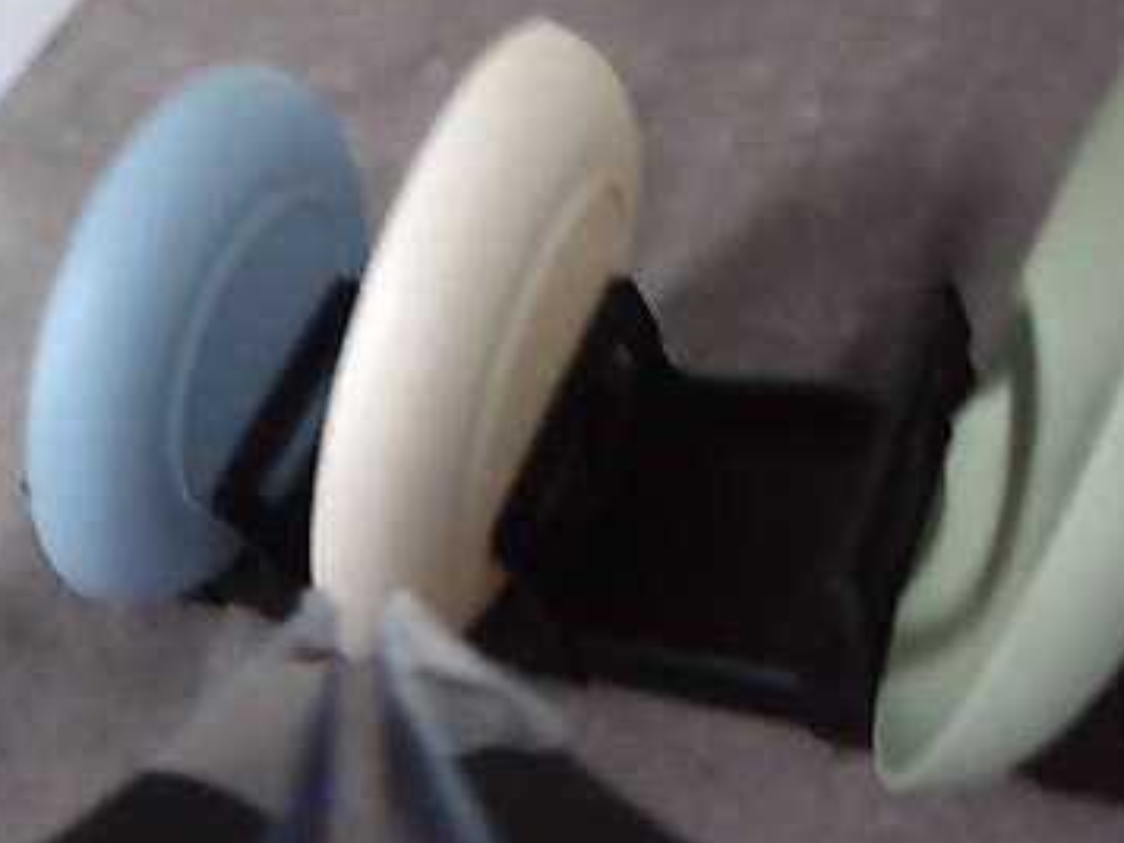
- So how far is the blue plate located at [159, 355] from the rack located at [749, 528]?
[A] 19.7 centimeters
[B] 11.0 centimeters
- A
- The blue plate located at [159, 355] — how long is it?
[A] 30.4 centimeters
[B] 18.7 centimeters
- B
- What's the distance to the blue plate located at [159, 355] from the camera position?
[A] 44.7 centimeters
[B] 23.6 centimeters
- A
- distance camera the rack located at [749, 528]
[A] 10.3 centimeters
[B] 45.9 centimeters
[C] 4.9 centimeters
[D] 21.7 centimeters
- B
